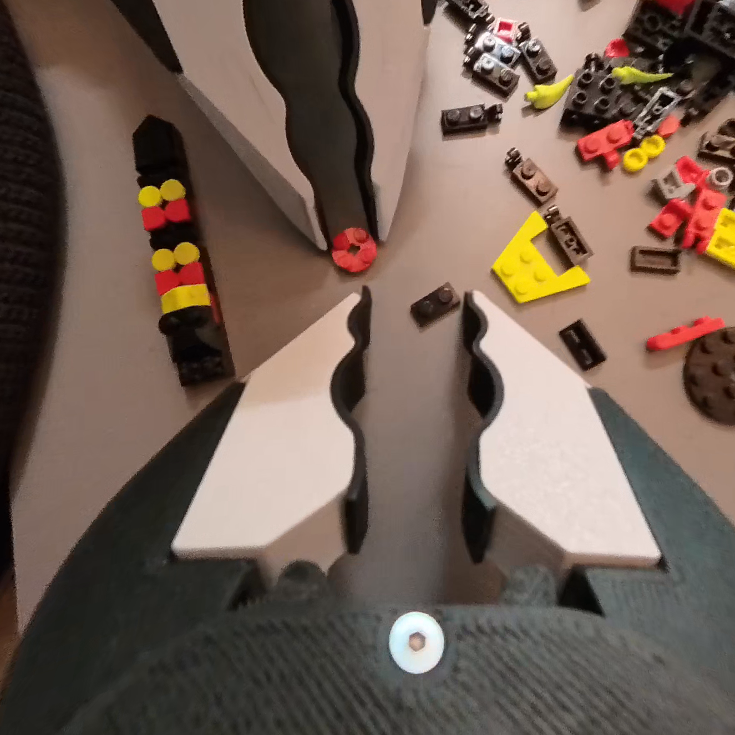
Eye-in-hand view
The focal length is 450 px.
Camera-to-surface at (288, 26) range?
17.1 centimetres

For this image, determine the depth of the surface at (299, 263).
16.4 centimetres

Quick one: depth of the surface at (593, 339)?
14.1 centimetres

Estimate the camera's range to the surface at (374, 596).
15.2 centimetres

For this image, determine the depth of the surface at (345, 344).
10.6 centimetres

